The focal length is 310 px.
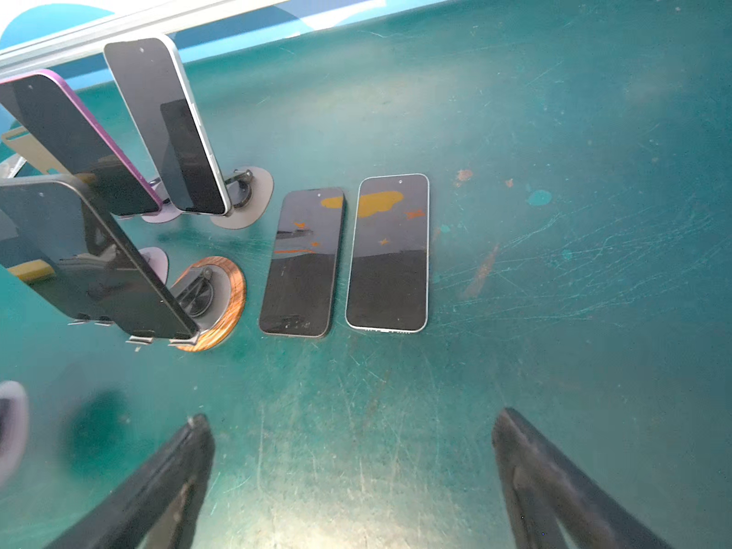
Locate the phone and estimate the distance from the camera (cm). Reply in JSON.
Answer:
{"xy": [95, 256], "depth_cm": 19.6}

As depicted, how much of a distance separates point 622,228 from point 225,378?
0.359 meters

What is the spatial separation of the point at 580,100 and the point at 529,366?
9.98 inches

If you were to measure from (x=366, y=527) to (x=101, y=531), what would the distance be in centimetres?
21.1

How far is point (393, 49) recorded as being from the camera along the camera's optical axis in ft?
1.303

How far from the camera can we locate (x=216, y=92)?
0.446m

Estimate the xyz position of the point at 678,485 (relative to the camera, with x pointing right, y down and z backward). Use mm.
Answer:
(184, 117, -204)

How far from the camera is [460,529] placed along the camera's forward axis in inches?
8.48

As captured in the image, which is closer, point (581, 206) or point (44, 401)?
point (581, 206)

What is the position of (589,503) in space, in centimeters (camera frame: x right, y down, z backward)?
(4.4, 4.2, -6.7)

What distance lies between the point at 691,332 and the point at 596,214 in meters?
0.098

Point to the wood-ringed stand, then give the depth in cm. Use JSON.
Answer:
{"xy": [238, 294], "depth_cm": 30.5}

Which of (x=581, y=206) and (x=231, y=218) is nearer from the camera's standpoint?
(x=581, y=206)

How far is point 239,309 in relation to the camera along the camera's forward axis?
11.87 inches

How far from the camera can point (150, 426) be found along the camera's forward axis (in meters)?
0.280

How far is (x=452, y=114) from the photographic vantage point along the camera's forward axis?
1.105 feet

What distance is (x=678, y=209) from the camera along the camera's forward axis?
0.256 m

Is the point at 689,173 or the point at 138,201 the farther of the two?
the point at 138,201

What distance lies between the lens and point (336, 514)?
0.231 meters
